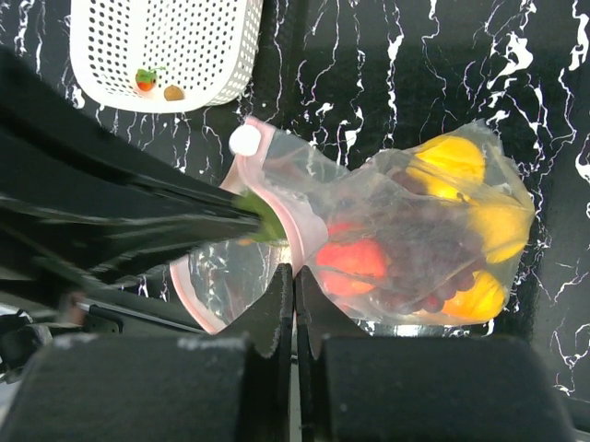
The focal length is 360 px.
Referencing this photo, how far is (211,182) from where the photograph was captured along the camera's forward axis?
0.495m

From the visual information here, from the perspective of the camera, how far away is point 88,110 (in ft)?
1.828

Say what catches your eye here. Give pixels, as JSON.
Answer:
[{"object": "bag", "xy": [226, 277]}]

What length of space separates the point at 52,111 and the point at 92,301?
0.551 metres

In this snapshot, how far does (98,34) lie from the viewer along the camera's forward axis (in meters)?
0.467

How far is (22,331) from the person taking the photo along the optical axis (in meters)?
0.489

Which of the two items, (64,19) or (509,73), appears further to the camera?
(64,19)

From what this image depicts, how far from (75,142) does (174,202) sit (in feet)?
0.138

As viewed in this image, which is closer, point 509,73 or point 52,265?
point 52,265

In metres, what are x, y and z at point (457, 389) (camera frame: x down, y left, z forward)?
(0.014, -0.014, 0.031)

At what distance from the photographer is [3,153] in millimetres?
102

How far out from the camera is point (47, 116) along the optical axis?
0.387ft

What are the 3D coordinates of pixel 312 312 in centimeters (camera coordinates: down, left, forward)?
(2.3, -0.4, 9.4)

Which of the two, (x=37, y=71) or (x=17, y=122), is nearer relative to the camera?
(x=17, y=122)

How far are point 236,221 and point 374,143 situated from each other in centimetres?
29.0

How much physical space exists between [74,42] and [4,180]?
0.453 m

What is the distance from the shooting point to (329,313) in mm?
93

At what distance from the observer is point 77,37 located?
447mm
